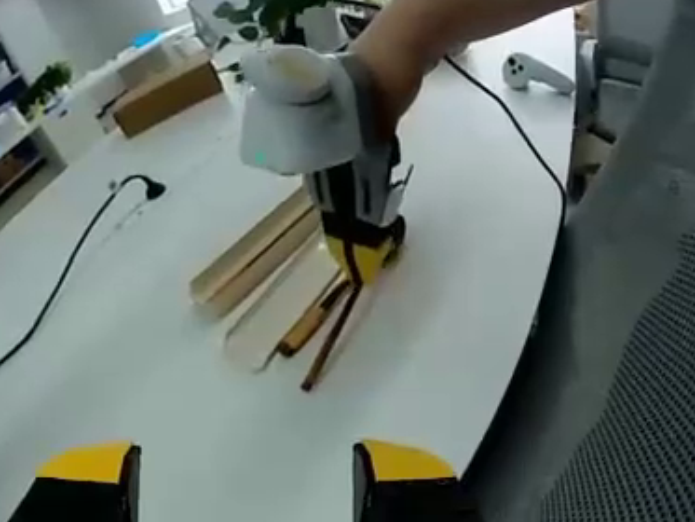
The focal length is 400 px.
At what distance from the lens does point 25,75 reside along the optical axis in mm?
3303

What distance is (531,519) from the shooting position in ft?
0.652

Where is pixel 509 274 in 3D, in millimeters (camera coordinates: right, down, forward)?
(151, 12, 343)

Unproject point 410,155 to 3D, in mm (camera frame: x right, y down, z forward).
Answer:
(88, -139, 512)

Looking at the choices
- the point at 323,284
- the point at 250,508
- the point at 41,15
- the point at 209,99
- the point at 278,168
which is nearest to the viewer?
the point at 278,168

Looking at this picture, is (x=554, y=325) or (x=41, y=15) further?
(x=41, y=15)

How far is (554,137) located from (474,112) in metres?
0.137

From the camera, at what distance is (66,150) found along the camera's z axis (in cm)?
233.1

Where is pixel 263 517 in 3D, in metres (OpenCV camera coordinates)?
(-0.052, 0.187, 0.240)

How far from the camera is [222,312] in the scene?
0.393 meters

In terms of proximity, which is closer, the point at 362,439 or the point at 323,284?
the point at 362,439

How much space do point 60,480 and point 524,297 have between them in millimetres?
342

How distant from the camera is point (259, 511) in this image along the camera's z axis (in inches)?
9.57

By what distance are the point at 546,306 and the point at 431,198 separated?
0.185 meters

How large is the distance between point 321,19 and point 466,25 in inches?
33.09

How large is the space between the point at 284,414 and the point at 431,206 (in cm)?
26.9

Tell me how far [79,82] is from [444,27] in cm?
374.5

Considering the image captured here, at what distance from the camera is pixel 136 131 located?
2.989ft

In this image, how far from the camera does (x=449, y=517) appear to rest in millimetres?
72

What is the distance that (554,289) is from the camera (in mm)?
325

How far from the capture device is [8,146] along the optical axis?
6.985ft

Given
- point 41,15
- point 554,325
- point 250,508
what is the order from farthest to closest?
point 41,15 → point 554,325 → point 250,508

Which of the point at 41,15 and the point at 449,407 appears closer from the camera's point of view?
the point at 449,407
